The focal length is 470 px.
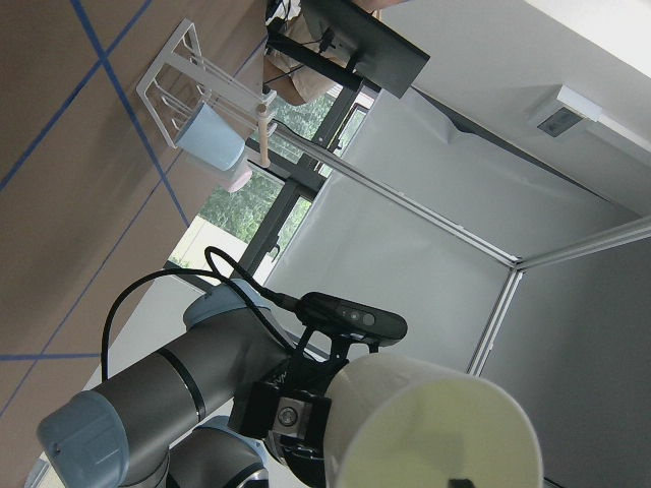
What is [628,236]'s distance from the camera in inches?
39.47

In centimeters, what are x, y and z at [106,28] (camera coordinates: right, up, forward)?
(-25.0, 24.8, 53.6)

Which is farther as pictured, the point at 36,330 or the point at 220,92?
the point at 36,330

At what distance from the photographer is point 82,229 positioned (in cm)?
73.9

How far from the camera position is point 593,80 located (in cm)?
226.8

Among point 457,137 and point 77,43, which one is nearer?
point 77,43

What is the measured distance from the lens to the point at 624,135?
2421mm

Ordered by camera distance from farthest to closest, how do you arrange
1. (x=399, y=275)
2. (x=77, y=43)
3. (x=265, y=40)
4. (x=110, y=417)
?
(x=399, y=275)
(x=265, y=40)
(x=77, y=43)
(x=110, y=417)

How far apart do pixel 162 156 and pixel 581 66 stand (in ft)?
6.988

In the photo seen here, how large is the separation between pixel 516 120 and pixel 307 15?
6.639ft

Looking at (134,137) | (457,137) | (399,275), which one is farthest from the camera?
(457,137)

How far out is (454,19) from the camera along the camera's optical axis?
7.684 ft

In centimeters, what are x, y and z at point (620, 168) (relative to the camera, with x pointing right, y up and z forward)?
(168.6, 44.9, 269.7)

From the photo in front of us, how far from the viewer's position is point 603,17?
2.095 metres

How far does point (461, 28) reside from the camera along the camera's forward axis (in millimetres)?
2372

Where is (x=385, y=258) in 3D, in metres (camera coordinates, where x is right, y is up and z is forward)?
(0.337, -0.069, 2.702)

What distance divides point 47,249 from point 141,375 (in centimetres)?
36.2

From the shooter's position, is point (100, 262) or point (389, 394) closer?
point (389, 394)

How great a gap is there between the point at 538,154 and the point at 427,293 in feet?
3.772

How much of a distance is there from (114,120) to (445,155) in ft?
8.239

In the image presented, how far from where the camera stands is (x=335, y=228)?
269.8 cm

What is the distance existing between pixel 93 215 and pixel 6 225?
195 millimetres

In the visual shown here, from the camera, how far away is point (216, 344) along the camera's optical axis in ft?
1.499
